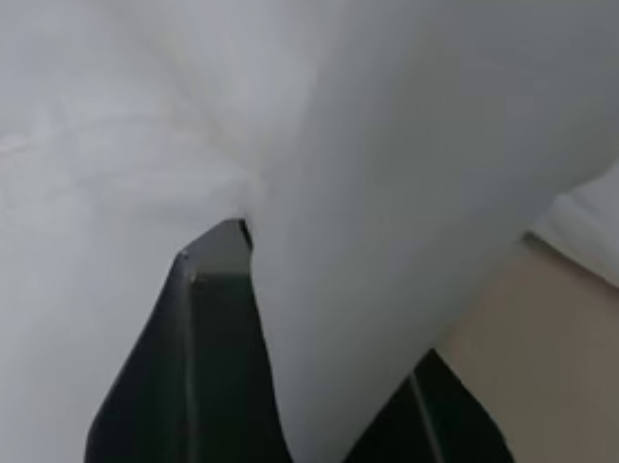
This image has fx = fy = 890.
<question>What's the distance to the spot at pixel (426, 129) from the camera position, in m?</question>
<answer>0.085</answer>
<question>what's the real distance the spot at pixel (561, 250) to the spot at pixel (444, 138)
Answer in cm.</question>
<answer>6.6</answer>
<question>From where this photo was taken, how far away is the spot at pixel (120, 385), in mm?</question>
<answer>64</answer>
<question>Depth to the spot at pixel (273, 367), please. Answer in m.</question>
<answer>0.068</answer>
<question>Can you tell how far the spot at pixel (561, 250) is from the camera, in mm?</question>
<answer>144</answer>
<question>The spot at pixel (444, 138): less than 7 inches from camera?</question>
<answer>yes</answer>
